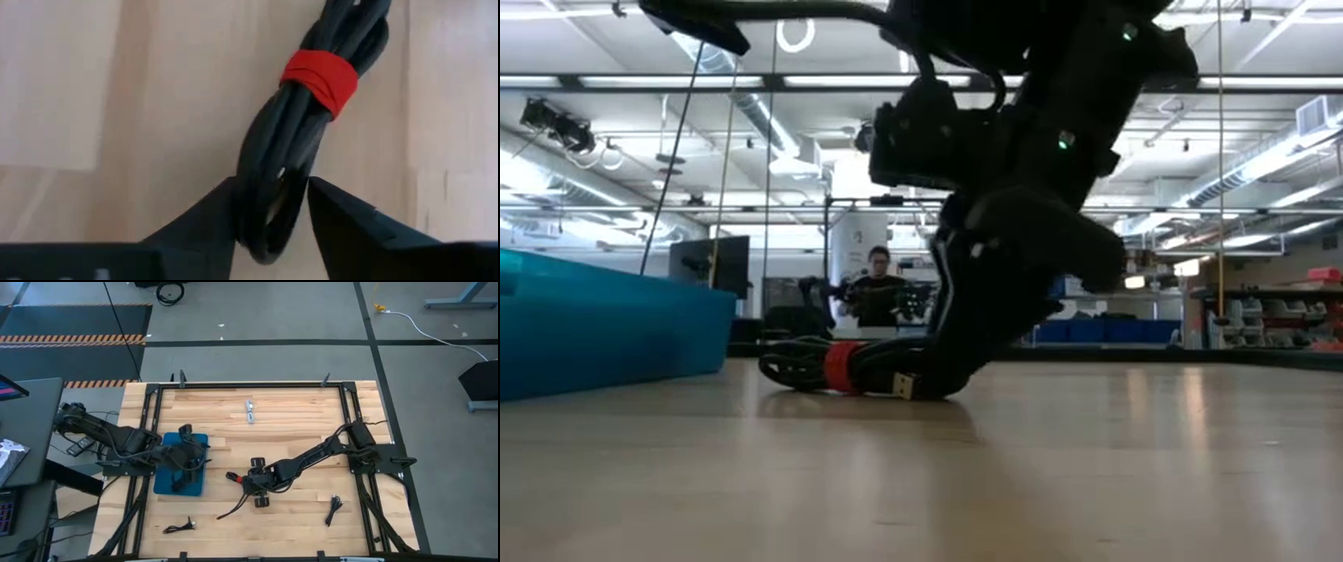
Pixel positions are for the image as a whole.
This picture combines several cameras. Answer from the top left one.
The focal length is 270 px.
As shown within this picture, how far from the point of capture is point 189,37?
11.8 centimetres

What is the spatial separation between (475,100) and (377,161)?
67mm

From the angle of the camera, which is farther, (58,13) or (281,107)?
(58,13)

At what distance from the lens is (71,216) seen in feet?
0.34

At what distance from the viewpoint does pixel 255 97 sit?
0.390ft

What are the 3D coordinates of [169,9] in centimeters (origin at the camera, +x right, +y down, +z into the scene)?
(-3.5, -5.8, 11.8)

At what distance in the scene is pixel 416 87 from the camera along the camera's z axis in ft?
0.43

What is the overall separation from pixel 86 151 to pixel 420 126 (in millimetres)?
153

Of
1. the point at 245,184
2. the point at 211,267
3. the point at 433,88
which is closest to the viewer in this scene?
the point at 211,267

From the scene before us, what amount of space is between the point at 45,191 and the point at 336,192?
0.11 m

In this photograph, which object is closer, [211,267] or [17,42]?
[211,267]

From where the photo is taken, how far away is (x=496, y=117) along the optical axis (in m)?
0.14

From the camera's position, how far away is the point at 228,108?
0.12m

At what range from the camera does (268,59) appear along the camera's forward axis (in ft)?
0.40

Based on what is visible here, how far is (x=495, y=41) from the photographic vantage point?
0.469 ft

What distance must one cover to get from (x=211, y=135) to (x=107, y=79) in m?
0.05

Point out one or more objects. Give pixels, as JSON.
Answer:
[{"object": "red band", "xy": [319, 80]}]

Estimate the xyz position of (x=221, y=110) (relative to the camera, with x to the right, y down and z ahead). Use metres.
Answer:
(-0.012, -0.013, 0.116)
